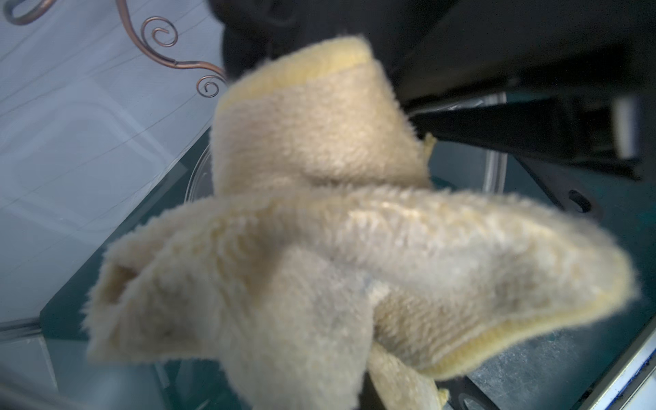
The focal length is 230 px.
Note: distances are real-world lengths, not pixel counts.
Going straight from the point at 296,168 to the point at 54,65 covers 50.1 cm.
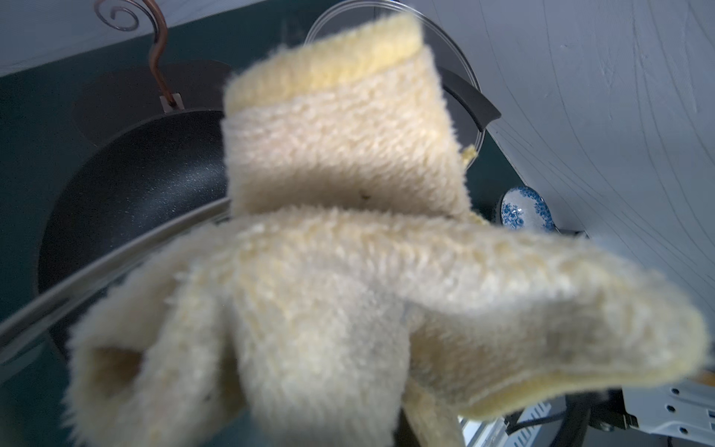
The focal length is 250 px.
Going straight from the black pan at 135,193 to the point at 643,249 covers 83.6 cm.
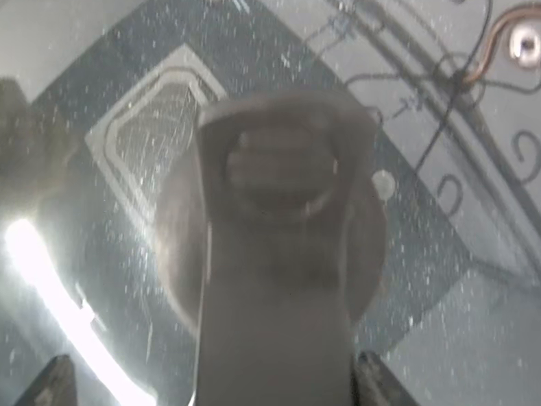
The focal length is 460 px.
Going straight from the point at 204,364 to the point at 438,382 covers 19.9 cm.
